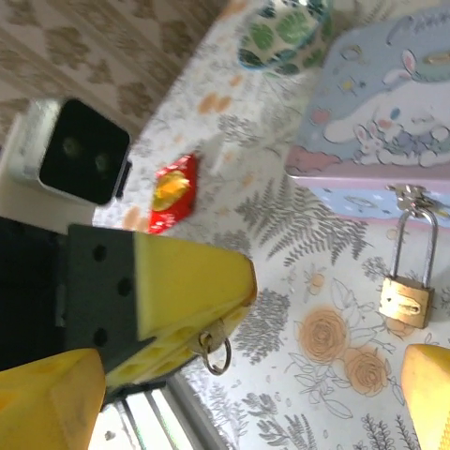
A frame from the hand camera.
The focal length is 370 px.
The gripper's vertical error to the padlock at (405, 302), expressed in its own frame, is 0.067 meters down.
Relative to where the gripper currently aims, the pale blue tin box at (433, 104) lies 0.105 meters right and 0.046 meters up.
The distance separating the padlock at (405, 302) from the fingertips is 0.164 meters.
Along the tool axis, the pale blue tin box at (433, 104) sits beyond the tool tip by 0.145 meters.
